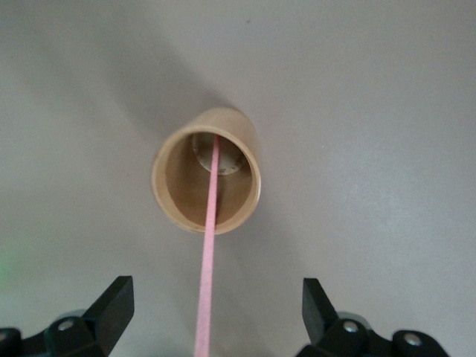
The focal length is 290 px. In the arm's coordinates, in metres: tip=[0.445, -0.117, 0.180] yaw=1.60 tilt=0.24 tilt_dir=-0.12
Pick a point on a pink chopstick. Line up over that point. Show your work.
Pink chopstick: pixel (210, 253)
Spot straight below the gripper: (226, 236)
Offset right in the image ≈ -0.010 m
Offset up in the image ≈ -0.003 m
Image right, in the arm's axes = (cos(yaw), sin(yaw)) = (cos(1.60), sin(1.60)) = (-0.029, 1.000)
Image up, in the arm's axes = (-sin(yaw), cos(yaw)) = (-1.000, -0.029)
Move = offset right × image right + offset up × image up = -0.010 × (-0.029, 1.000) + (-0.003) × (-1.000, -0.029) = (0.003, -0.010) m
Goal = tip + move = (0.445, -0.117) + (0.003, -0.010) = (0.448, -0.127) m
Distance to move = √(0.003² + (-0.010)²) = 0.010 m
Lined up already (within 0.02 m)? 0.010 < 0.02, so yes
